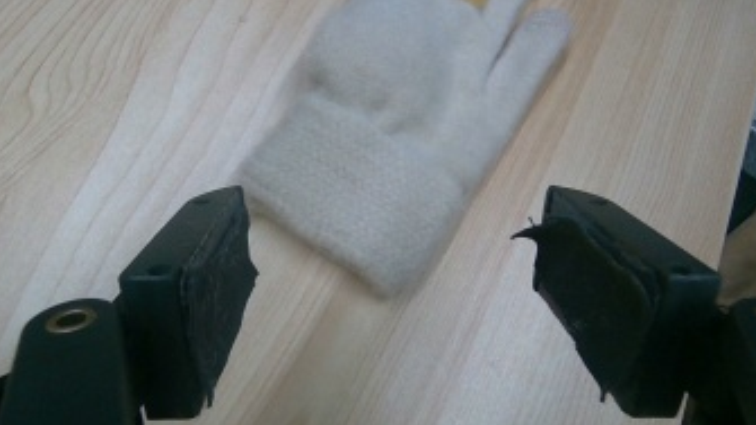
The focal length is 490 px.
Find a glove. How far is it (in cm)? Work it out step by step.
Position in the image: (366, 170)
Edges: (313, 36), (499, 152)
Apparent size = √((499 − 313)² + (152 − 36)²) = 219 px
Real size ≈ 8.9 cm
Depth = focal length × real size ÷ apparent size = 490 × 8.9 ÷ 219 = 19.9 cm
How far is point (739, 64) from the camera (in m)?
0.251
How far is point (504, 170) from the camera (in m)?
0.211
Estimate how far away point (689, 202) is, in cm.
21.8
